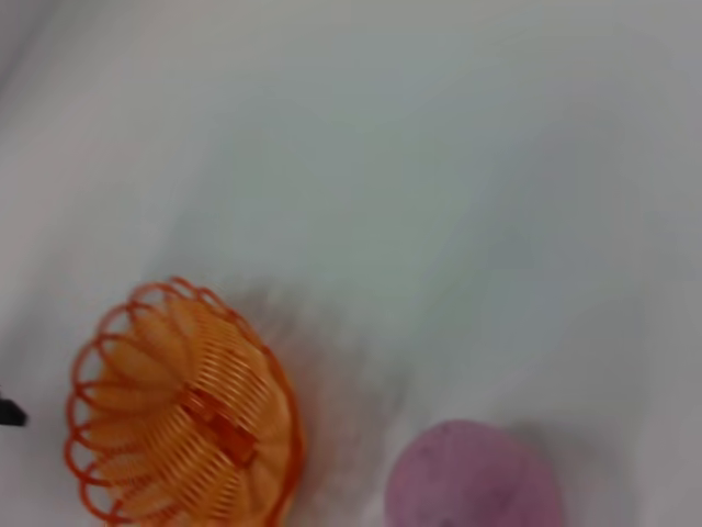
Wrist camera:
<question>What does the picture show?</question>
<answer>An orange woven basket with a looped rim and a rounded pink object sit on a pale surface, with a small dark tip at the left edge.</answer>
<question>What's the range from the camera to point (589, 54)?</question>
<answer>13.2 in.</answer>
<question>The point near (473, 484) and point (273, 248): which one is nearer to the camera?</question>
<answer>The point near (473, 484).</answer>
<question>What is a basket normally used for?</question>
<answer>It's normally used for holding or serving things such as bread or fruit.</answer>
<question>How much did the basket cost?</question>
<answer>I can't tell the basket's price from the photo.</answer>
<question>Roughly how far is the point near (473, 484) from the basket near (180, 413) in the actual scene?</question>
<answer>7.8 in.</answer>
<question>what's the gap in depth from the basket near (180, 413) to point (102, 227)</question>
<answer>5.5 in.</answer>
